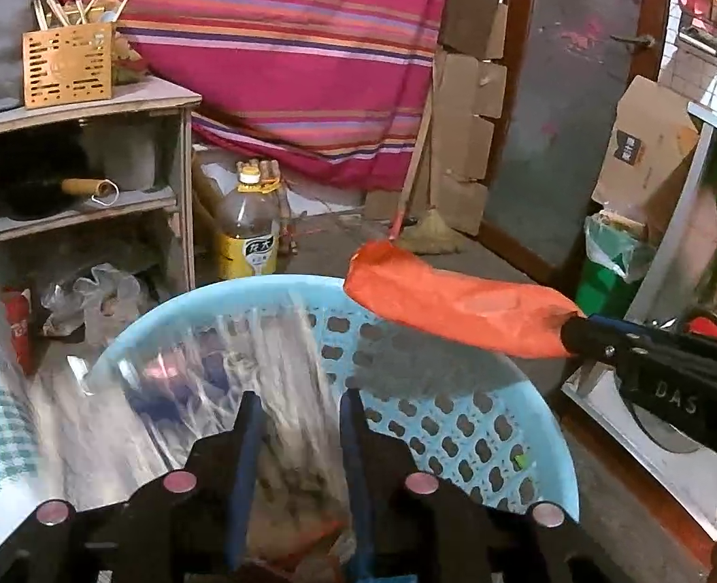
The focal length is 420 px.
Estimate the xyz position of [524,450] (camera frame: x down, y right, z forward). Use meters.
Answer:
(0.090, 0.099, 0.220)

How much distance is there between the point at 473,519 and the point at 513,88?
5.194 feet

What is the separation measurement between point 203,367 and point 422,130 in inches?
55.55

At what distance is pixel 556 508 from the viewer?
2.68 inches

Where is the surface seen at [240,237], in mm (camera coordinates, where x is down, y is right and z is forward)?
(-134, -284, 987)

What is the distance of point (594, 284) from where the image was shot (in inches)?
36.65

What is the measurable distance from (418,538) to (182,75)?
1.06 meters

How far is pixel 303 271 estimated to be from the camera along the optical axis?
123.9 cm

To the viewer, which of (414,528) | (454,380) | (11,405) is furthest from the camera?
(454,380)

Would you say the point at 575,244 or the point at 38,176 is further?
the point at 575,244

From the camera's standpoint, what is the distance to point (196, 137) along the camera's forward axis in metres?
1.02

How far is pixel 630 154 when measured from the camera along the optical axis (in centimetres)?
104.2

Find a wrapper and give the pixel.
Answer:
(300, 413)

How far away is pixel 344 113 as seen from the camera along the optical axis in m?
1.24

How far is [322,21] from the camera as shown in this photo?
996mm

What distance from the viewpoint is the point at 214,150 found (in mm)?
1086

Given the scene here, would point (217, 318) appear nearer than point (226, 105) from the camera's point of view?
Yes

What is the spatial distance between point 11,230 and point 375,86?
3.640 ft

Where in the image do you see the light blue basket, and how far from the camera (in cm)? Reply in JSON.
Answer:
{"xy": [477, 413], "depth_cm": 26.0}
